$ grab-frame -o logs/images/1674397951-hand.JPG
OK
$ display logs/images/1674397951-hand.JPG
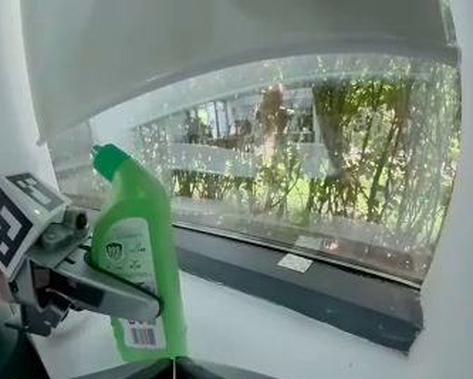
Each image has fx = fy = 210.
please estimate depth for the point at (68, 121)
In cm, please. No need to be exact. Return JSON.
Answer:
{"estimate_cm": 29}
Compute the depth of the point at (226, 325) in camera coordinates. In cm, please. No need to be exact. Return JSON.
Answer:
{"estimate_cm": 20}
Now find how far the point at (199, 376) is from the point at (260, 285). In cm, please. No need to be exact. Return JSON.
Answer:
{"estimate_cm": 18}
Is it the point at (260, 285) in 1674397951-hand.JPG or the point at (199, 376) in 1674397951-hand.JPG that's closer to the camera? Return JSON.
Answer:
{"estimate": "point at (199, 376) in 1674397951-hand.JPG"}
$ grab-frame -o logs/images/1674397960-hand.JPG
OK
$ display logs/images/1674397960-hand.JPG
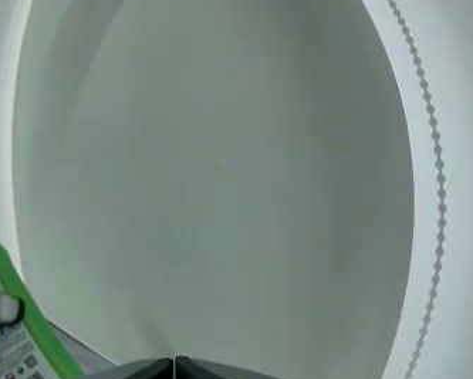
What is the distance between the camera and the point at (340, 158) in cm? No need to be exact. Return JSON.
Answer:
{"estimate_cm": 17}
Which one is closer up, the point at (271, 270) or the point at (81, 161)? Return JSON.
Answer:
{"estimate": "point at (271, 270)"}
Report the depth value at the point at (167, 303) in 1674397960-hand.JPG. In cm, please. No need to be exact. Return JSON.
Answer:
{"estimate_cm": 22}
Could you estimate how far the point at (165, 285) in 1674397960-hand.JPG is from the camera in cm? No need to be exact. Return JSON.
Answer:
{"estimate_cm": 22}
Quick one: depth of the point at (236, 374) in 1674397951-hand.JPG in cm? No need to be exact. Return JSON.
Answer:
{"estimate_cm": 7}
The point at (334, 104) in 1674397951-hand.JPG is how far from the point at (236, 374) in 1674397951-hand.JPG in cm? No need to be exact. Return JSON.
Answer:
{"estimate_cm": 30}
